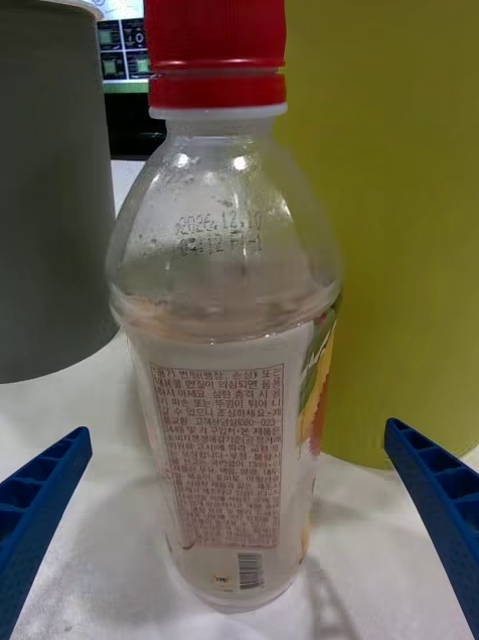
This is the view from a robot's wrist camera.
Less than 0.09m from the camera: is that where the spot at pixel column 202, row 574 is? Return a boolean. false
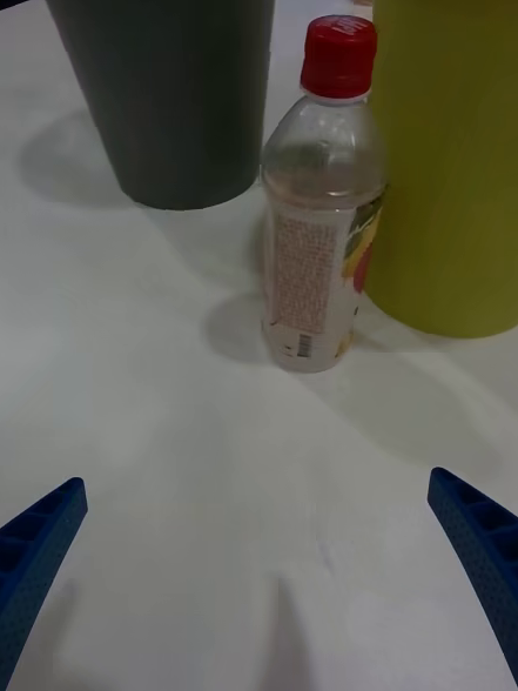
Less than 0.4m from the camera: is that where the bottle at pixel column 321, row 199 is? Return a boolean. true
